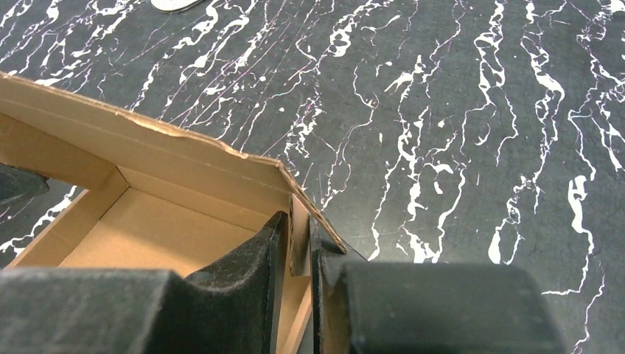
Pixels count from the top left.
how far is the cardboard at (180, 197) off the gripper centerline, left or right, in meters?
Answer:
Left: 0.098 meters
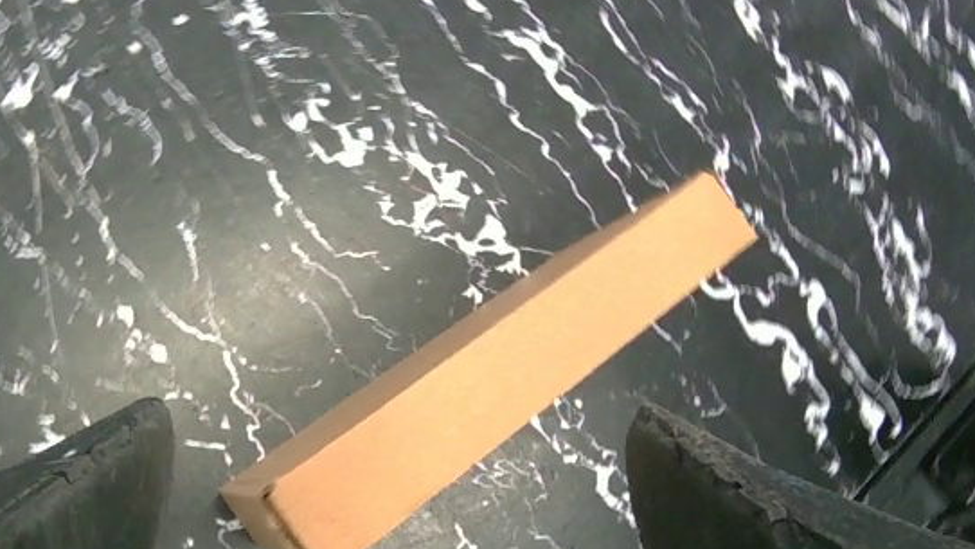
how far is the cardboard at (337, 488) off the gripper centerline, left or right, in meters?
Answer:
Left: 0.018 meters
